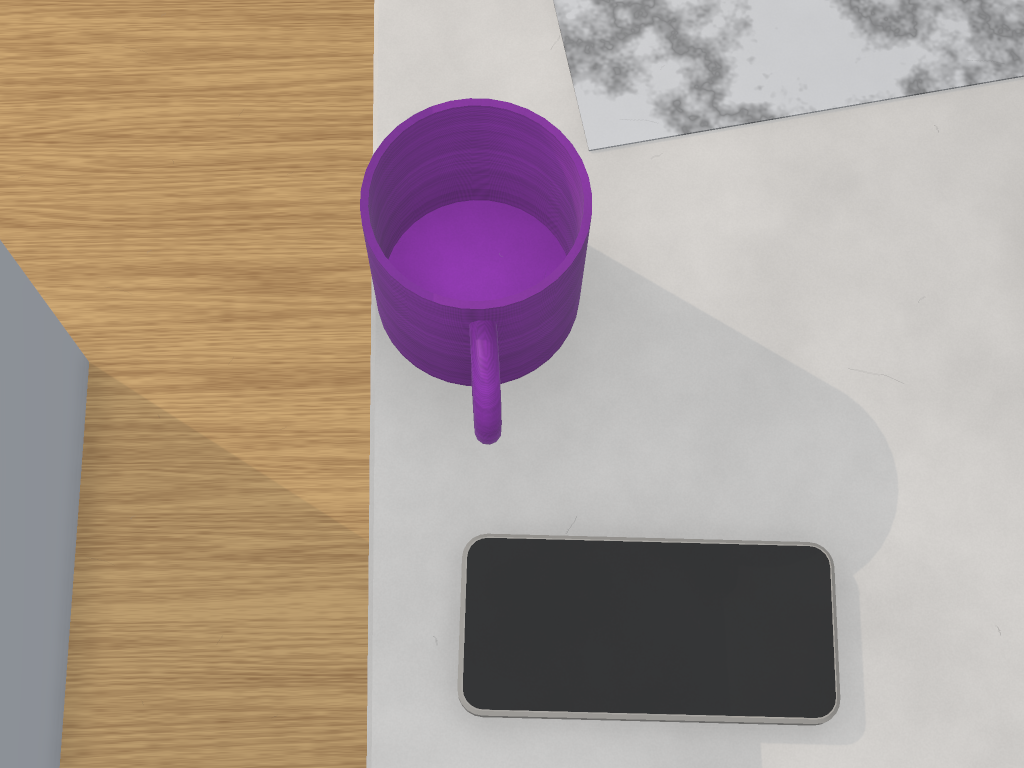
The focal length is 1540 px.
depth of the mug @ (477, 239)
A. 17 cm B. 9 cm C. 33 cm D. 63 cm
D
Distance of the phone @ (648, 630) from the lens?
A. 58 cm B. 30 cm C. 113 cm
A
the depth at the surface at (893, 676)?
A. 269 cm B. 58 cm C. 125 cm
B
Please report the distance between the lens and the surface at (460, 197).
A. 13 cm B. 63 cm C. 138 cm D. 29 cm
B
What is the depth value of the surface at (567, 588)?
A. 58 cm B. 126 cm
A
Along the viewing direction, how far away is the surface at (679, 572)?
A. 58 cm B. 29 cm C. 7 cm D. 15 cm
A
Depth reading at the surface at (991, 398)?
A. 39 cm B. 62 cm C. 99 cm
B
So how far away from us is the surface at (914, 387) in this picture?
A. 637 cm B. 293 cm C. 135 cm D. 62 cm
D
